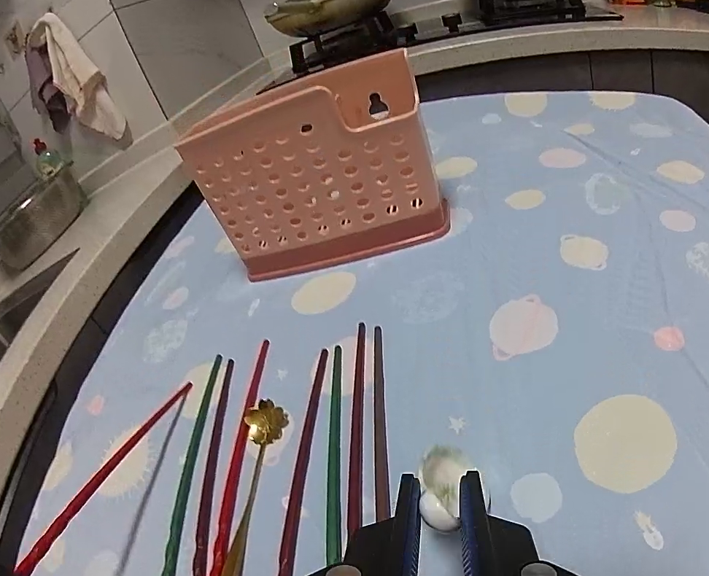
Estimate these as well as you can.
Question: Measure how far the spot at 369,252 and the spot at 648,294 are from each other. (Unit: meters)
Answer: 0.212

Question: Is the spot at 648,294 in front of the spot at 369,252, as seen from the camera? Answer yes or no.
Answer: Yes

Question: what's the real distance the spot at 240,224 to the spot at 637,133
(Unit: meters)
Answer: 0.404

Question: What distance is there between the spot at 529,391 and the spot at 132,230? (Unit: meters)
Answer: 0.560

Question: For this image, determine the depth of the spot at 240,224. (Unit: meters)
Answer: 0.372

